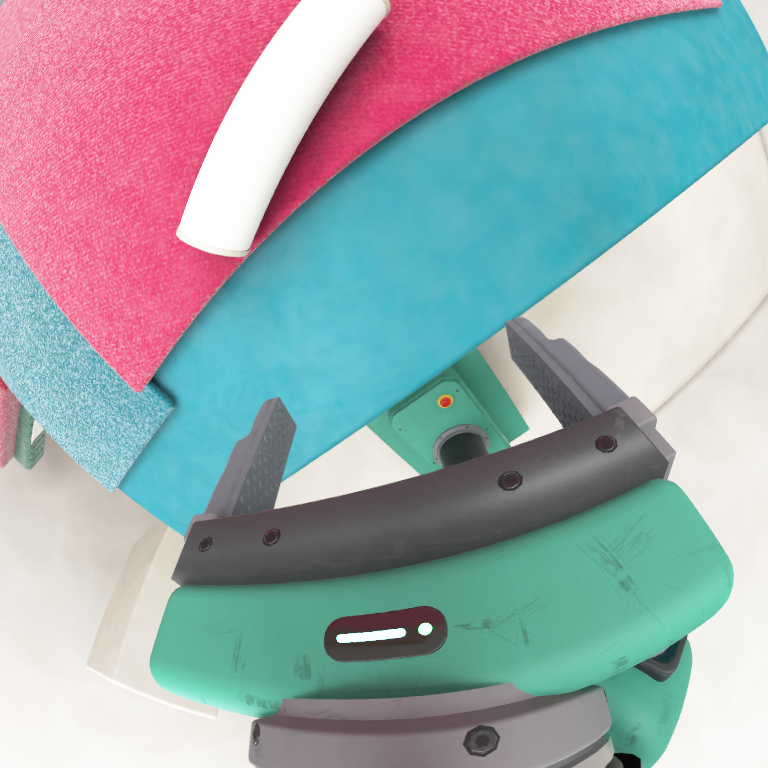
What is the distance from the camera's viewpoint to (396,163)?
0.899 ft

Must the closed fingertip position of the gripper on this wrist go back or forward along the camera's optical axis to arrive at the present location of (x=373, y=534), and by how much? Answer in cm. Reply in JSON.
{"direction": "back", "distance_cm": 9.6}

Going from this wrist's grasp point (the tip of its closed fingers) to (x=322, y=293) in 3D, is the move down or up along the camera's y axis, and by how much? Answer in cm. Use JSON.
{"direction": "up", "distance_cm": 9.3}

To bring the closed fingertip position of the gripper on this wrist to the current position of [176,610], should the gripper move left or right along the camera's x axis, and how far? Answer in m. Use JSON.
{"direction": "left", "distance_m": 0.049}

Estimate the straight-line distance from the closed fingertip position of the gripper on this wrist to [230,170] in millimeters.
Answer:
200

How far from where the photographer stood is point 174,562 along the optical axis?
0.837 meters

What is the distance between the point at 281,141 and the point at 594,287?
125.0 cm

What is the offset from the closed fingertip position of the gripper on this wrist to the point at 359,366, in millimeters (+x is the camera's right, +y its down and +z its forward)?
(-33, -17, 230)

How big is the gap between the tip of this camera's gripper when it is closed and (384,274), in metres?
0.210

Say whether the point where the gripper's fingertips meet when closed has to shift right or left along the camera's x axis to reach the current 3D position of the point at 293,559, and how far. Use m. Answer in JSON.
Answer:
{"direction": "left", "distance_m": 0.022}

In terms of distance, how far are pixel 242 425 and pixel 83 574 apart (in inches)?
64.47

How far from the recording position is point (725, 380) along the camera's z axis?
43.48 inches

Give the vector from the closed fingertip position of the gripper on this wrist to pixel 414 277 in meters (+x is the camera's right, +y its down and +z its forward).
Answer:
(0.027, -0.108, 0.181)

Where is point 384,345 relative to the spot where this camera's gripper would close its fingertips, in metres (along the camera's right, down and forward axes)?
(-0.004, -0.040, 0.218)

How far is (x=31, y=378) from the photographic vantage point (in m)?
0.339

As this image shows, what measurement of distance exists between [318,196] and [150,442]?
43.6 cm

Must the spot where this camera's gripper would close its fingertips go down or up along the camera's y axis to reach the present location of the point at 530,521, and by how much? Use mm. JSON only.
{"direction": "down", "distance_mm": 26}

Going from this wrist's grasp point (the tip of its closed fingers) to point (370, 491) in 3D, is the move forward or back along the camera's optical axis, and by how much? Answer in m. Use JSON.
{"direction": "back", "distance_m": 0.086}

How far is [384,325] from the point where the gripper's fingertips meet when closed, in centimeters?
21.5

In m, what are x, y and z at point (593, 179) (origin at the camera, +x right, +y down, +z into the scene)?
(0.240, -0.235, 0.275)
